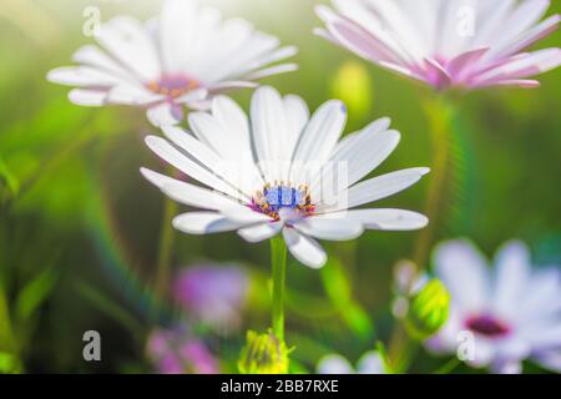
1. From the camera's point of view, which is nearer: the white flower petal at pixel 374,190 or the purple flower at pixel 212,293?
white flower petal
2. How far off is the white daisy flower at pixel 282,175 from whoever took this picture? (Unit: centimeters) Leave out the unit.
27.9
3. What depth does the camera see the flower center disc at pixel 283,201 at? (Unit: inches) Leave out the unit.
10.6
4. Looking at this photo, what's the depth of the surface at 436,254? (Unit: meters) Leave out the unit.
0.373
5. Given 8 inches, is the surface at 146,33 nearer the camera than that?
No.
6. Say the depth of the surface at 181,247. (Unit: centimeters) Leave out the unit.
36.7
